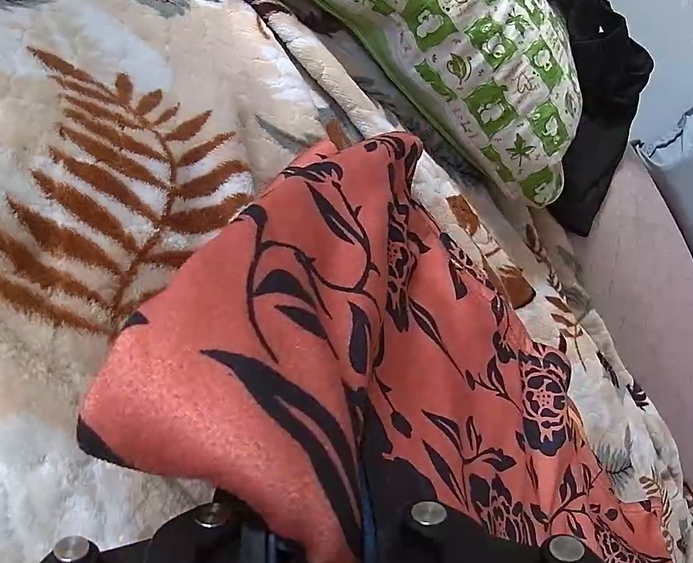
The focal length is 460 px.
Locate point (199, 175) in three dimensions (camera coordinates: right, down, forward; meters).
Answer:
(-0.067, -0.050, 0.198)

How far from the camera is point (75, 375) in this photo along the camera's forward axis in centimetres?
11.6

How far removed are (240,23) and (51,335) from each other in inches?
11.48

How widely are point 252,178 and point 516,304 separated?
266mm

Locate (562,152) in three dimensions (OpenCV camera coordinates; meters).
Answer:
(0.205, -0.123, 0.384)

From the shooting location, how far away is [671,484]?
1.865 ft

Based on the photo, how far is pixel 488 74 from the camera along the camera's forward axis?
35.2 centimetres

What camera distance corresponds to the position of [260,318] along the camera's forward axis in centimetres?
9.6

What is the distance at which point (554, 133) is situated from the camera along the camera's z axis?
375mm

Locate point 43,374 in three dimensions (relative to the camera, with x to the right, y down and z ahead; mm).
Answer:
(-87, 26, 108)

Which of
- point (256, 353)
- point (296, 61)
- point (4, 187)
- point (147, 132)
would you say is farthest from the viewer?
point (296, 61)

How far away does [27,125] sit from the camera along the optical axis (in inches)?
5.70

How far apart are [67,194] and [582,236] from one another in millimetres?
543

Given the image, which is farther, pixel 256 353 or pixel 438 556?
pixel 256 353

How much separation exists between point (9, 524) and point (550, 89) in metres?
0.46

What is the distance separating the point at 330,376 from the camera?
9.5cm

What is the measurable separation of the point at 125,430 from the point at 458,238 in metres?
0.29

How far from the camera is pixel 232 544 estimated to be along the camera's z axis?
0.07 meters

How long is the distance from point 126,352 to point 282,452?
1.39 inches

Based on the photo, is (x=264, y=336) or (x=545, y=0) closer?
(x=264, y=336)

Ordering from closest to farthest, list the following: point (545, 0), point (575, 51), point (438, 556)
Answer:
point (438, 556) < point (545, 0) < point (575, 51)

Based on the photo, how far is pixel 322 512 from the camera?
0.07 metres

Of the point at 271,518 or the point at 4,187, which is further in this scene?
the point at 4,187
